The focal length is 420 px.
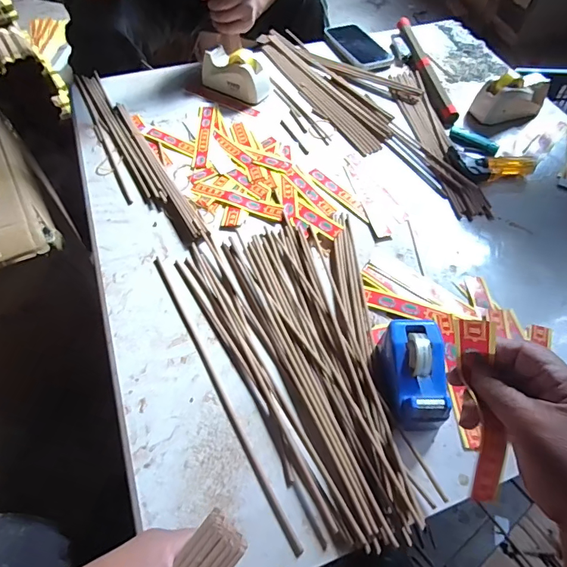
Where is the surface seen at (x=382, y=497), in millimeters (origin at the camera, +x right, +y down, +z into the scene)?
(87, 189, 369)

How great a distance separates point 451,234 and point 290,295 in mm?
240

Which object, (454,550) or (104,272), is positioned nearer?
(104,272)

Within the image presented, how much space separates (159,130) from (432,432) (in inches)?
22.62

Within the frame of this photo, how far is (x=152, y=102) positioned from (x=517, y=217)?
1.967 feet

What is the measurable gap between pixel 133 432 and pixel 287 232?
0.972 ft

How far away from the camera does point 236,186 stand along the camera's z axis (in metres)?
0.591

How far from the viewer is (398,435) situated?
1.314 feet

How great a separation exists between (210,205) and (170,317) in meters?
0.178

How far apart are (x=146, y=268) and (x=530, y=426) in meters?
0.427

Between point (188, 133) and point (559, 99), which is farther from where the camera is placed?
point (559, 99)

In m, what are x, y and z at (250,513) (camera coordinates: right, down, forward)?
(-0.029, 0.205, 0.371)

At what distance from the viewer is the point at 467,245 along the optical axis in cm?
54.7

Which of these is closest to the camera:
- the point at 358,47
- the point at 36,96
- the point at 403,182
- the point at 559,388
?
the point at 559,388

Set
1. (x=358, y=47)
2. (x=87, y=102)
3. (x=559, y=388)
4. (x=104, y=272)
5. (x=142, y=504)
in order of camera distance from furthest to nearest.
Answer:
1. (x=358, y=47)
2. (x=87, y=102)
3. (x=104, y=272)
4. (x=142, y=504)
5. (x=559, y=388)

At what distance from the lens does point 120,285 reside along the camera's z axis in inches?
19.63

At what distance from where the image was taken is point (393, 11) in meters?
1.807

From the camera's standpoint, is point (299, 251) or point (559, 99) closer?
point (299, 251)

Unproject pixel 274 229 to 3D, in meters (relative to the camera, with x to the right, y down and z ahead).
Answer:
(-0.011, -0.071, 0.551)

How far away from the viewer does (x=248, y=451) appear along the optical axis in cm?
39.7

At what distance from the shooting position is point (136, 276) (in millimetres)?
508

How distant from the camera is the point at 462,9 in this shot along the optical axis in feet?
5.915

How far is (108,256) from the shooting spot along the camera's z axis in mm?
518
